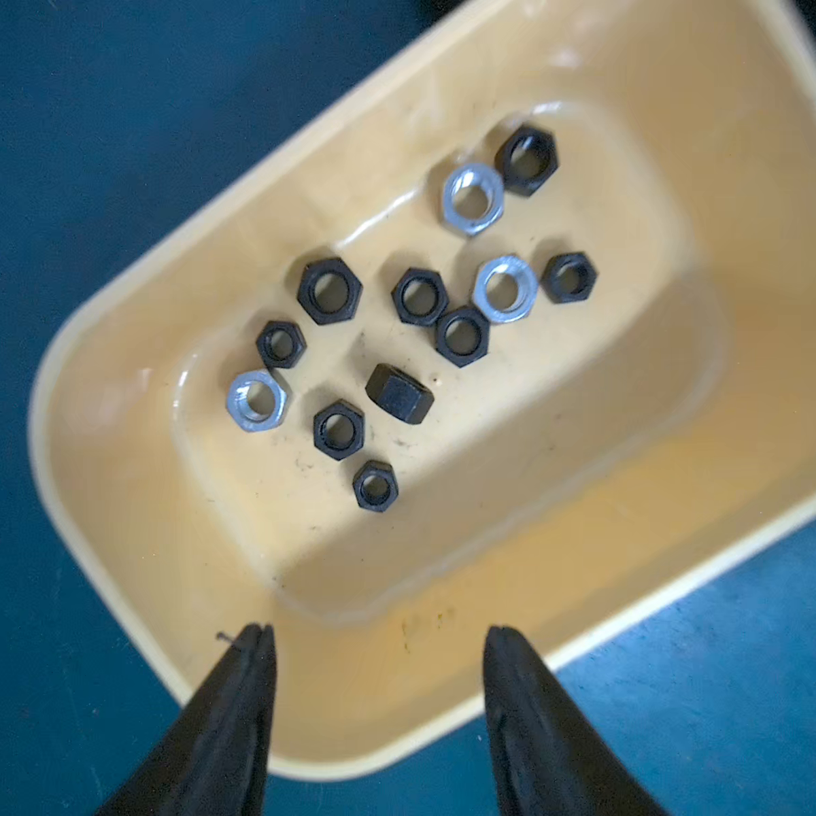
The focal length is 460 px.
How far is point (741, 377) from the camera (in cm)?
17.5
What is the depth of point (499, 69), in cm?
14.5
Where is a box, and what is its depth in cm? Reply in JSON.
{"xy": [808, 367], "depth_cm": 15.0}
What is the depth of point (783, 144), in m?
0.13
